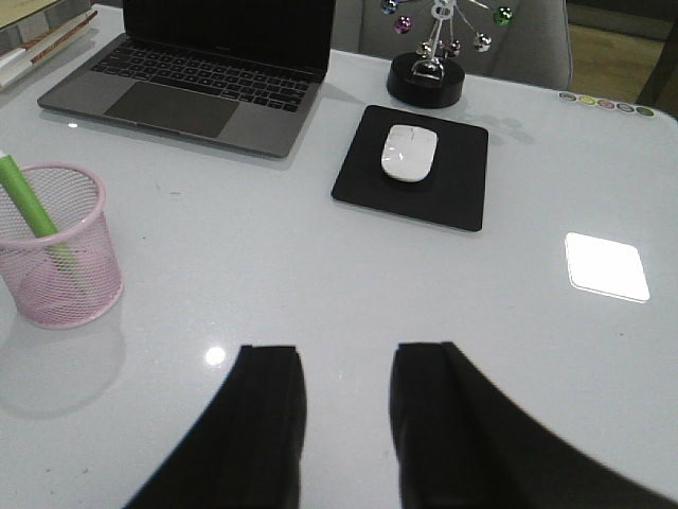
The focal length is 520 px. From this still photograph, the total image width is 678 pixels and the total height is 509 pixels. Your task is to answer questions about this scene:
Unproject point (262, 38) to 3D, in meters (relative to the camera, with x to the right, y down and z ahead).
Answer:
(-0.103, -0.283, 0.730)

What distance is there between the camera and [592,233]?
1.846 ft

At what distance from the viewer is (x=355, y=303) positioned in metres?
0.46

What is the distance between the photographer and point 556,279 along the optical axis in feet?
1.67

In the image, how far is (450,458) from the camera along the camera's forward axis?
8.1 centimetres

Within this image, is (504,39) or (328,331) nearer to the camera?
(328,331)

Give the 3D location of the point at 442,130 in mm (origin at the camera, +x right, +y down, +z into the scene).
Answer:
(137, -144, 674)

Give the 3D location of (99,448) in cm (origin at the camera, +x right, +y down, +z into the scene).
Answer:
(-15.9, 13.8, 35.4)

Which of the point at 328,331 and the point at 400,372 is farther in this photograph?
the point at 328,331

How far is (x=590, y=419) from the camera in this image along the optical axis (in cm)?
40.5

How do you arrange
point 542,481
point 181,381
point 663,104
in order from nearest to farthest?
point 542,481 < point 181,381 < point 663,104

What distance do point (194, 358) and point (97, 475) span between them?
100 millimetres

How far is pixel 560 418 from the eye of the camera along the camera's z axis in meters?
0.40

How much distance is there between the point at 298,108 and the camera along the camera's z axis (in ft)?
2.18

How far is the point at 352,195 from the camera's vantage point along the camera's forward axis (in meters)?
0.56

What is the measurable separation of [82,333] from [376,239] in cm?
27.5

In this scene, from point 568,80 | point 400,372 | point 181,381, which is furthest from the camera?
point 568,80

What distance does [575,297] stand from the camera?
493 millimetres

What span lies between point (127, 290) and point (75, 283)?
6.1cm

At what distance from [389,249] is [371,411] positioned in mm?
173

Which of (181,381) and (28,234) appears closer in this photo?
(181,381)

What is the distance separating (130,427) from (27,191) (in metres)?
0.19

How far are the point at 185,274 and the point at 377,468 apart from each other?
23.1 cm
